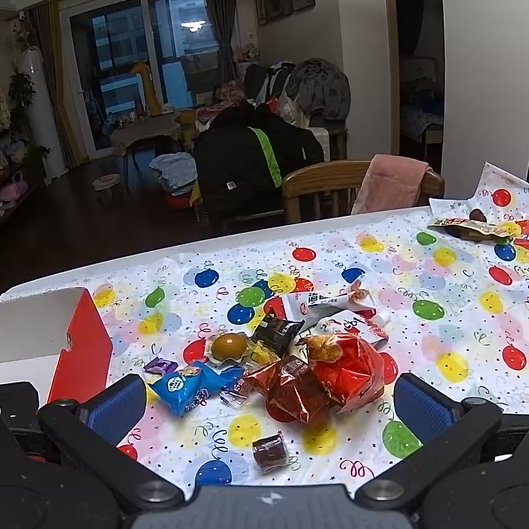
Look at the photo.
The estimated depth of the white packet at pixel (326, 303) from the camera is 51 cm.
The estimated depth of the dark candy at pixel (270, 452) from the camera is 34 cm.
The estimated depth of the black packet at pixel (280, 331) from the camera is 48 cm.
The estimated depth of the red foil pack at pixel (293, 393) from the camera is 37 cm.
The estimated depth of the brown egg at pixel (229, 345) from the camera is 48 cm.
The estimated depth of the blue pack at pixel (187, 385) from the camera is 42 cm.
